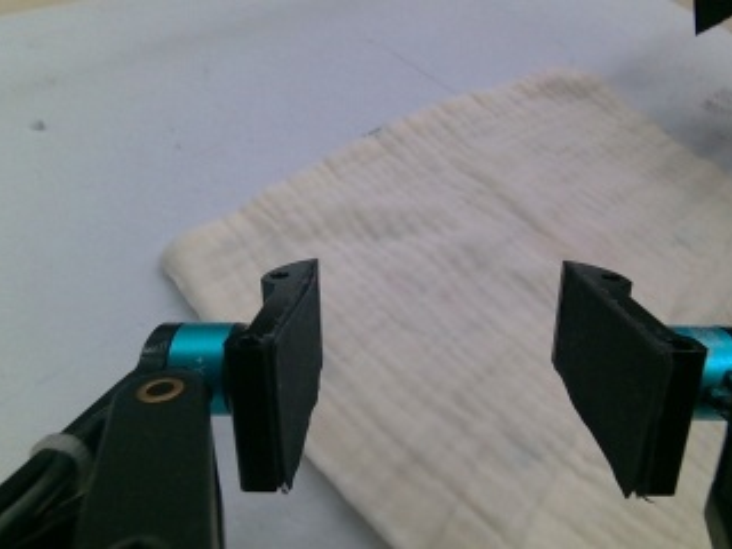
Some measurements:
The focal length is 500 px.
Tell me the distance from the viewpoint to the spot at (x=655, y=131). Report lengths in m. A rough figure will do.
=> 0.31 metres.
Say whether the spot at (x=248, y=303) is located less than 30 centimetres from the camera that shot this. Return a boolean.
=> True
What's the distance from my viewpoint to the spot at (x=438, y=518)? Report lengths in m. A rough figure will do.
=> 0.15 metres.
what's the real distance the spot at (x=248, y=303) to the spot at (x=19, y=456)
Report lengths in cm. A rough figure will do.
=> 8 centimetres.
